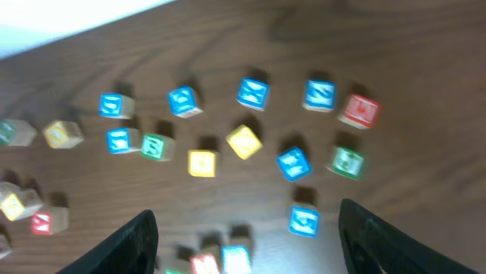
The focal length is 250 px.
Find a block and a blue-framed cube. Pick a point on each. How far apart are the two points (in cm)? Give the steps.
Block: pixel (244, 141), depth ~ 30.2 cm
Blue-framed cube: pixel (183, 98), depth ~ 31.6 cm
Gap across the image ~ 9.5 cm
Depth gap = 31.6 - 30.2 = 1.4 cm
Distance = sqrt(gap across the image**2 + depth gap**2) = sqrt(9.5**2 + 1.4**2) = 9.6 cm
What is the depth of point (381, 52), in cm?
31.1
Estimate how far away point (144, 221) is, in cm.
8.6
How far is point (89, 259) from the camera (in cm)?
6.1
